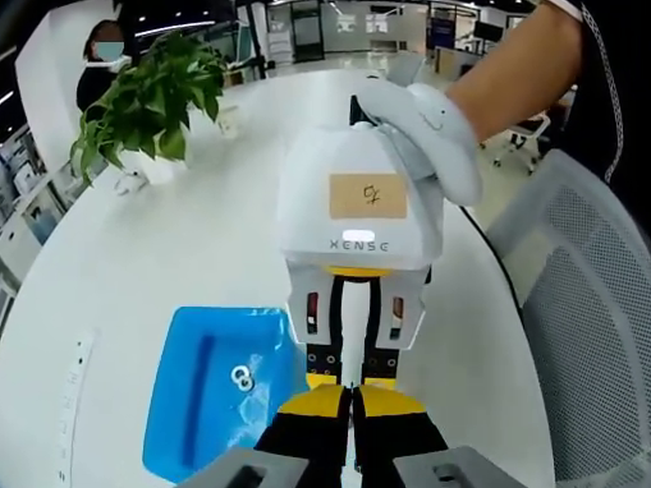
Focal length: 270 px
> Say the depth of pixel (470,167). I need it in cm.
8.4 centimetres
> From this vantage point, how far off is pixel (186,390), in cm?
21.5 centimetres
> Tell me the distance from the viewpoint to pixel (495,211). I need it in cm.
144.0 centimetres
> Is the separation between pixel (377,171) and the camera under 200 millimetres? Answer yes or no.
yes
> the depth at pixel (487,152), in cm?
198.5 centimetres
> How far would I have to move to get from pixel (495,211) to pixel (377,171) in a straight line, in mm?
1713 millimetres
